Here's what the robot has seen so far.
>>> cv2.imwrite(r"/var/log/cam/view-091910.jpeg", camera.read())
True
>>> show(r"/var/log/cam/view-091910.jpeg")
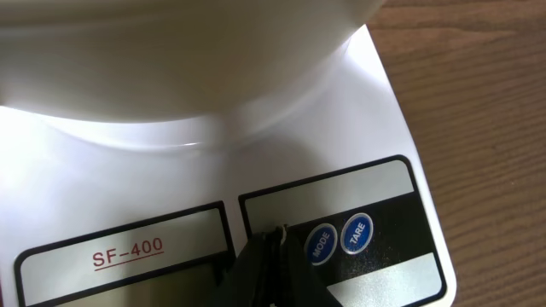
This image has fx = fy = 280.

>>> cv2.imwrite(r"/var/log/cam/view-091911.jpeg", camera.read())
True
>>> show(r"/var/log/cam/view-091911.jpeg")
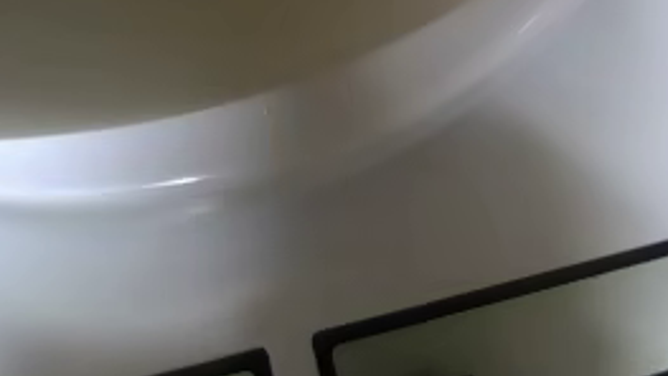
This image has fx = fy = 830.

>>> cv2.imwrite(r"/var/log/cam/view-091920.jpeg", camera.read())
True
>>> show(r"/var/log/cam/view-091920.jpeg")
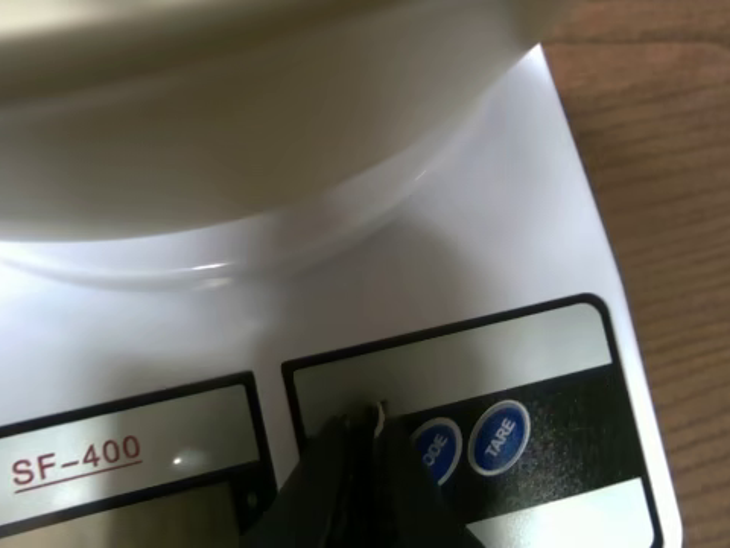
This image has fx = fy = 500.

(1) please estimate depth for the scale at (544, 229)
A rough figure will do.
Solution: Roughly 103 mm.
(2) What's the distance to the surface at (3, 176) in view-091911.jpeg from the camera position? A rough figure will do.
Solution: Roughly 100 mm.
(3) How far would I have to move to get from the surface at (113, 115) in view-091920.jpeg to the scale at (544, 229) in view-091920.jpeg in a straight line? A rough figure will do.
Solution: Roughly 85 mm.
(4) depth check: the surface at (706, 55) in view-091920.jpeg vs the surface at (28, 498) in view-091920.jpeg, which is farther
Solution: The surface at (706, 55) in view-091920.jpeg.
